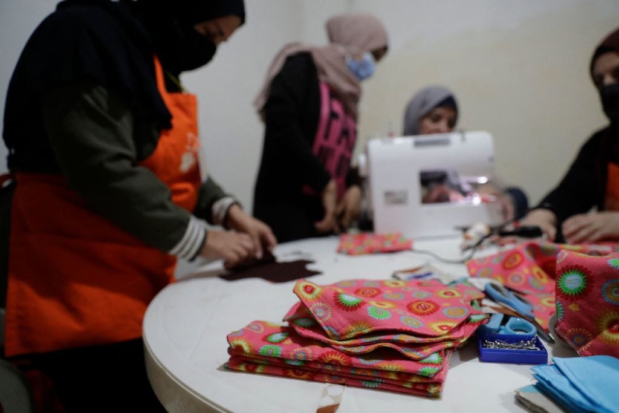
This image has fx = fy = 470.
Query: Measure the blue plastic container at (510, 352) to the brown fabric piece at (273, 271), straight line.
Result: Around 48.2 centimeters.
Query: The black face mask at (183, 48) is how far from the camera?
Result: I'd estimate 90.9 centimeters.
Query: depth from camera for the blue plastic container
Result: 53.7 centimeters.
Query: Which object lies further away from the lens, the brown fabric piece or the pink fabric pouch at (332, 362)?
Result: The farther one is the brown fabric piece.
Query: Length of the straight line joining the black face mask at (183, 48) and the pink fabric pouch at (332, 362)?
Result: That's roughly 67.6 centimeters.
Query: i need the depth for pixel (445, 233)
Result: The camera is 126.9 centimeters from pixel (445, 233).
